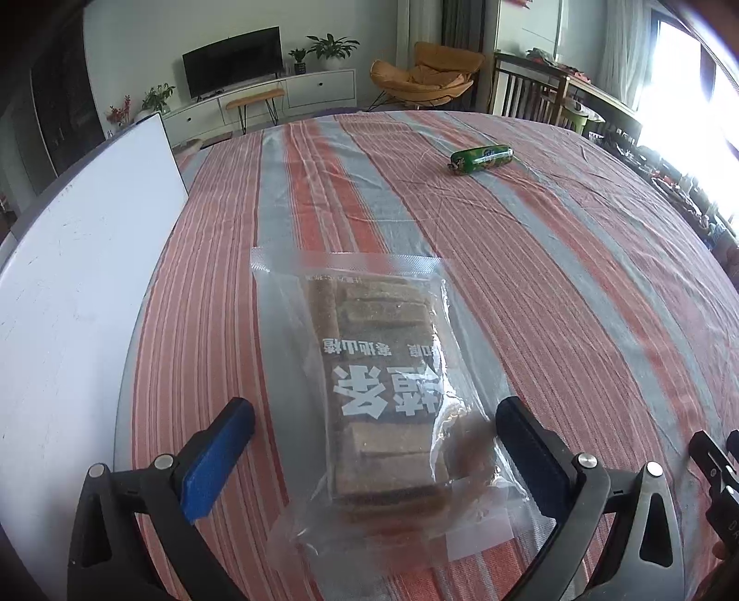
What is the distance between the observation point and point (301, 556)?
7.7 cm

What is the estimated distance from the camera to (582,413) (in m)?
0.107

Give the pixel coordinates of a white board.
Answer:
(78, 287)

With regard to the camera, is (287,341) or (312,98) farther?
(312,98)

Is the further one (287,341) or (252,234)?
(252,234)

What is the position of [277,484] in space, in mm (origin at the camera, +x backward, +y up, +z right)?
(-94, -66, -38)

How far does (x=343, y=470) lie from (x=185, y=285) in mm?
152

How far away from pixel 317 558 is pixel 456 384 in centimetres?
9.4

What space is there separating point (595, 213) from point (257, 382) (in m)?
0.329

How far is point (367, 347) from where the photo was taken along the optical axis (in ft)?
0.325

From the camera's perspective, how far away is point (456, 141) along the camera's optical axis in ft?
0.946

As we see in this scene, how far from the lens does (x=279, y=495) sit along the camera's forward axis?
92 millimetres

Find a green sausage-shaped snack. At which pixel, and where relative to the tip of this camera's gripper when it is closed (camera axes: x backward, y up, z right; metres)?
[481,158], offset (-0.093, 0.183, 0.102)

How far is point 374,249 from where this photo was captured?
0.169 meters

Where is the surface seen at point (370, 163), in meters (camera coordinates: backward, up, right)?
(-0.241, 0.144, -0.003)

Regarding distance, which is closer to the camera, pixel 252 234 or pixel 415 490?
pixel 415 490

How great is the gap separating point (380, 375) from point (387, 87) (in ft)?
6.366

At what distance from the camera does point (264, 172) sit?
0.240 meters

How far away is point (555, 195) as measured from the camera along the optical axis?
225mm
